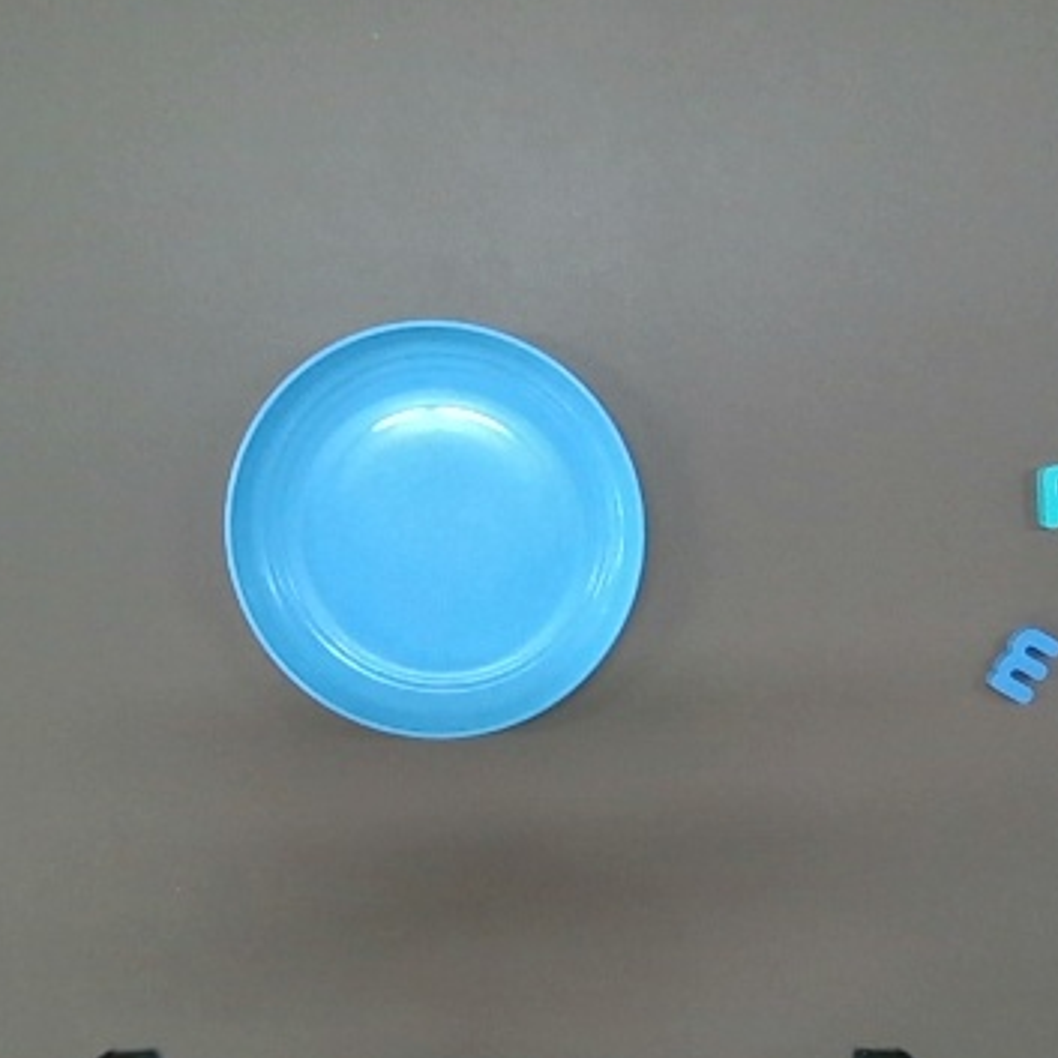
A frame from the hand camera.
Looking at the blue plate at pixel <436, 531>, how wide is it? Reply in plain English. I'd say 20 centimeters.
